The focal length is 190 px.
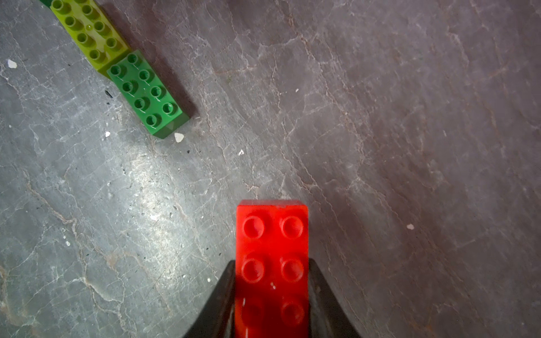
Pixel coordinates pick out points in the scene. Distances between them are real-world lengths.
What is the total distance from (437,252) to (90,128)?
35.3cm

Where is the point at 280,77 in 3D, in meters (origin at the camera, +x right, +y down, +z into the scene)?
(0.013, -0.082, 0.188)

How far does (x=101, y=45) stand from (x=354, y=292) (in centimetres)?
30.8

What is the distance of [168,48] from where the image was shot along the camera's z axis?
182mm

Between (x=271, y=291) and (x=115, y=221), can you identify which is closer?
(x=271, y=291)

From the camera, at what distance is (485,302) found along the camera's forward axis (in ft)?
0.631

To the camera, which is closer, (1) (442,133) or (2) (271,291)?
(2) (271,291)

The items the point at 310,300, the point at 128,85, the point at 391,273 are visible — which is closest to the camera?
the point at 310,300

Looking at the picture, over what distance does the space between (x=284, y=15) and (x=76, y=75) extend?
20.5cm

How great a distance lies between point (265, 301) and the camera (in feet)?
0.257

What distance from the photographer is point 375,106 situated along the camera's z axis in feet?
0.637

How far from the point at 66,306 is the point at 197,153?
0.166 meters

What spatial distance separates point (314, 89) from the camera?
190mm

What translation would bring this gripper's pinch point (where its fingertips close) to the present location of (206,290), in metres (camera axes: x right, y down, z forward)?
(-0.056, 0.056, 0.078)

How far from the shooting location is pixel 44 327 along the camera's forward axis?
0.532 feet

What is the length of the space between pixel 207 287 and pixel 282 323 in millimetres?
122

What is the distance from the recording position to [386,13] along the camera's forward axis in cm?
20.0

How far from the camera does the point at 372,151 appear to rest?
19.2cm

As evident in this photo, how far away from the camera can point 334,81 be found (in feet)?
0.631

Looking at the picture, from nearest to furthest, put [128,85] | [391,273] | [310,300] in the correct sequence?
[310,300]
[128,85]
[391,273]

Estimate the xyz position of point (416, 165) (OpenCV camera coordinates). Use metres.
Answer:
(0.152, 0.001, 0.194)

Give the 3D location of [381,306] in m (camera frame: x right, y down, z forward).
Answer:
(0.111, 0.128, 0.185)

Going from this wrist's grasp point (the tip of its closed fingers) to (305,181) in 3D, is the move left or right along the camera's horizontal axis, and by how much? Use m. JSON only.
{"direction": "right", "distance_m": 0.036}

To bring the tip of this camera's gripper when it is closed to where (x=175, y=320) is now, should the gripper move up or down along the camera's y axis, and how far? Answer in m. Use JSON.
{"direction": "down", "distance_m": 0.080}

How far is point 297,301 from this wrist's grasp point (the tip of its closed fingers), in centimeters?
2.2

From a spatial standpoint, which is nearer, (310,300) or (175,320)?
(310,300)

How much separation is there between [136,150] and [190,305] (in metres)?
0.140
